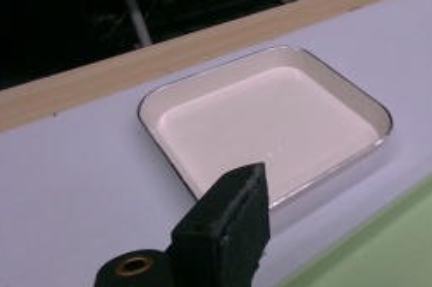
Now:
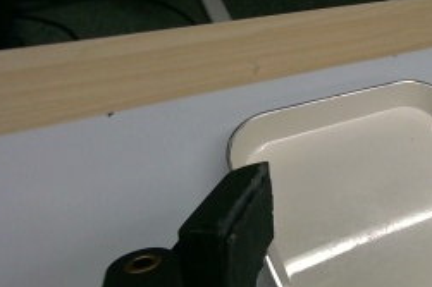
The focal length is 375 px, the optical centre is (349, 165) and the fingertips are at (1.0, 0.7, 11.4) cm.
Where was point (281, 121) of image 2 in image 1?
[175, 92]
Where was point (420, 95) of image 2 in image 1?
[288, 56]
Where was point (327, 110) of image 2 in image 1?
[213, 79]
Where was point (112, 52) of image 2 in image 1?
[54, 82]
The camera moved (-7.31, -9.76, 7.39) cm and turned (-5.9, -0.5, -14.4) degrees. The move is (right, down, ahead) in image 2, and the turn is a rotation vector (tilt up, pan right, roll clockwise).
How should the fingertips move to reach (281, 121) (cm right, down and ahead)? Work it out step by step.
In image 1: (175, 92)
Lens distortion: small
Corrected for the turn = (175, 92) rotated by (5.9, 0.5, 14.4) degrees = (203, 9)
Parallax in y = 9 − 121 = -112 px
Pixels from centre = 9 − 165 = -156 px
Depth = (focal length × move down − pixels from centre × move ahead) ÷ parallax = (375 × (-9.76) − (-156) × 7.39) ÷ (-112) = (-3660 − (-1152.84)) ÷ (-112) = -2507.16 ÷ (-112) = 22.4 cm
Right of the camera = (x − centre x) × depth ÷ focal length = (281 − 349) × 22.4 ÷ 375 = -4.1 cm
Down from the camera = (y − centre y) × depth ÷ focal length = (121 − 165) × 22.4 ÷ 375 = -2.6 cm
From the fingertips = (right, down, depth) − fingertips = (-4.1, -2.6, 22.4) − (1.0, 0.7, 11.4) = (-5.1, -3.3, 11.0) cm
Between the fingers? no
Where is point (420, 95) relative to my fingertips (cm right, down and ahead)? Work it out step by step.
In image 1: (288, 56)
Lens distortion: small
Corrected for the turn = (288, 56) rotated by (5.9, 0.5, 14.4) degrees = (324, 1)
Parallax in x = 324 − 420 = -96 px
Pixels from centre = 324 − 349 = -25 px
Depth = (focal length × move right − pixels from centre × move ahead) ÷ parallax = (375 × (-7.31) − (-25) × 7.39) ÷ (-96) = (-2741.25 − (-184.75)) ÷ (-96) = -2556.5 ÷ (-96) = 26.6 cm
Right of the camera = (x − centre x) × depth ÷ focal length = (420 − 349) × 26.6 ÷ 375 = 5.0 cm
Down from the camera = (y − centre y) × depth ÷ focal length = (95 − 165) × 26.6 ÷ 375 = -5.0 cm
From the fingertips = (right, down, depth) − fingertips = (5.0, -5.0, 26.6) − (1.0, 0.7, 11.4) = (4.0, -5.7, 15.2) cm
Between the fingers? no
